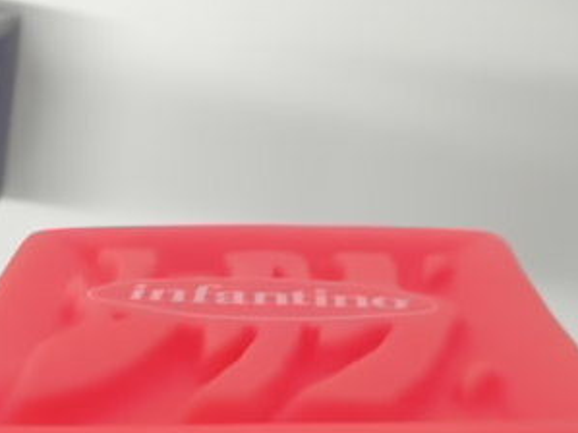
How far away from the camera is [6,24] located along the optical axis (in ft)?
0.866

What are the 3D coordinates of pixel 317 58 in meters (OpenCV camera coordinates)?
(0.008, -0.044, 0.276)

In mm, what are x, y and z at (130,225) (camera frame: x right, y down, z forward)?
(-47, 3, 287)

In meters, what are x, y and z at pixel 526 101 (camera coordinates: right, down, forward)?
(0.067, -0.032, 0.278)

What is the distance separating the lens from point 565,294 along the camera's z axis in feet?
0.959

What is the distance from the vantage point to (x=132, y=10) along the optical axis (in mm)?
274

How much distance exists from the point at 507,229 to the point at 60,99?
0.440 feet

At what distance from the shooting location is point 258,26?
0.274 m

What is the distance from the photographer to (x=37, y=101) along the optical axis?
280mm

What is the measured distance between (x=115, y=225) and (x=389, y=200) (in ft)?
0.265

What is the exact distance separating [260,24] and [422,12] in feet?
0.147

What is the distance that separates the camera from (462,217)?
0.288 metres

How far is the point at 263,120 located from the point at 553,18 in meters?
0.085

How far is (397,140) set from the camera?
281 millimetres

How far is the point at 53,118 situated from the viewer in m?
0.281

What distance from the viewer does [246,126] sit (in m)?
0.281
